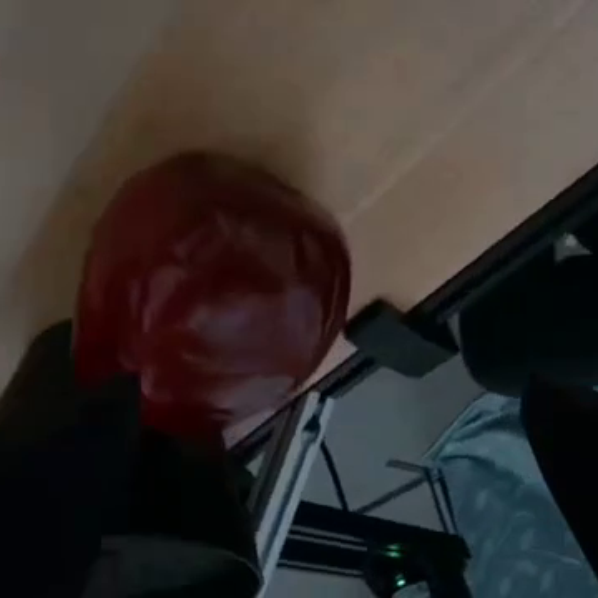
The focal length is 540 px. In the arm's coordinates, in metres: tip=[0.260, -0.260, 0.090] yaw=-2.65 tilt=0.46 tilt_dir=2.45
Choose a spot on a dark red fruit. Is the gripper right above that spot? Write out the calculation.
Dark red fruit: pixel (213, 284)
Where the gripper would land: (303, 273)
Offset right in the image ~ -0.023 m
Offset up in the image ~ 0.004 m
Image right, in the arm's axes = (cos(yaw), sin(yaw)) = (cos(-2.65), sin(-2.65)) = (-0.882, -0.472)
Image up, in the arm's axes = (-sin(yaw), cos(yaw)) = (0.472, -0.882)
Move = offset right * image right + offset up * image up = -0.023 * (-0.882, -0.472) + 0.004 * (0.472, -0.882) = (0.022, 0.007) m
New position = tip + move = (0.260, -0.260) + (0.022, 0.007) = (0.282, -0.253) m
Length of the move = sqrt(0.022**2 + 0.007**2) = 0.023 m
Lined up (within 0.02 m)? 0.023 >= 0.02, so no
